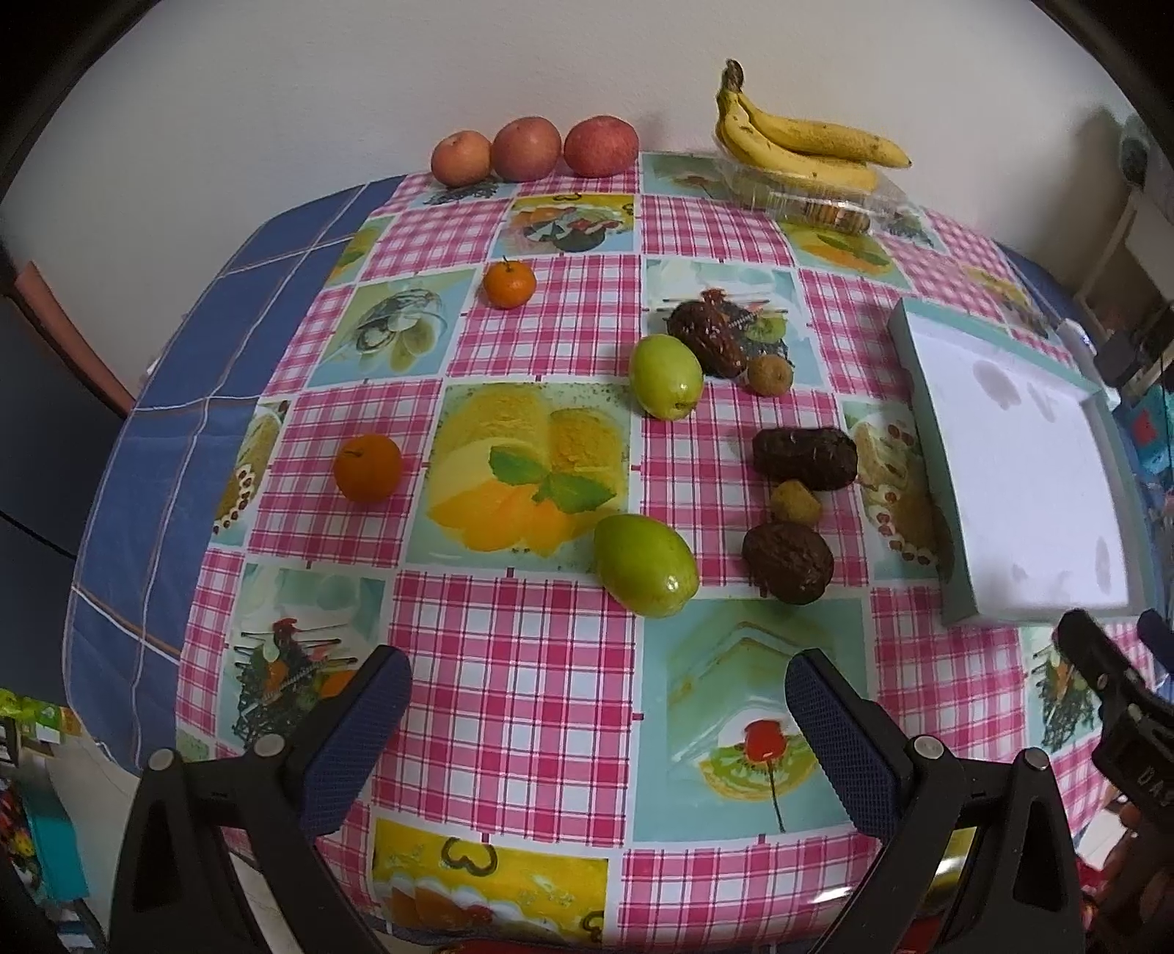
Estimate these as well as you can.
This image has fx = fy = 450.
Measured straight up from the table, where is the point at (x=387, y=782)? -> 0.0 cm
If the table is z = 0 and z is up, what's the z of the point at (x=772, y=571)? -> 1.9 cm
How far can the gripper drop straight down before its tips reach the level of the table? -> 7.0 cm
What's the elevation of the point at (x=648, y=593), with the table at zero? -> 2.6 cm
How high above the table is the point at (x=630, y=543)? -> 3.0 cm
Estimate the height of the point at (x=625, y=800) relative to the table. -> 0.0 cm
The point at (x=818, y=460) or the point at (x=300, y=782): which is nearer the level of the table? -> the point at (x=818, y=460)
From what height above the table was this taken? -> 20.4 cm
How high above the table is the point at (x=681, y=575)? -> 2.8 cm
